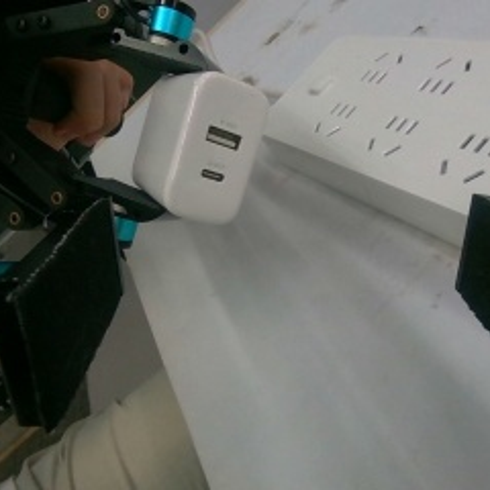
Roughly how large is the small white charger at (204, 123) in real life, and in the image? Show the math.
True size ~ 4.6 cm
Opposite edges: (179, 215), (218, 73)
Size in the image = sqrt((218 - 179)**2 + (215 - 73)**2) = 147 px
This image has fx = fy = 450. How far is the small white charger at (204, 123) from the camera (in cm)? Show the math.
Depth = focal length * true size / size in the image = 450 * 4.6 / 147 = 14.1 cm
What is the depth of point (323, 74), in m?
0.269
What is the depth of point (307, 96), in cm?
26.7
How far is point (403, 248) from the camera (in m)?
0.203
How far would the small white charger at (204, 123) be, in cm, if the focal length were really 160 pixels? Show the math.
Depth = focal length * true size / size in the image = 160 * 4.6 / 147 = 5.0 cm
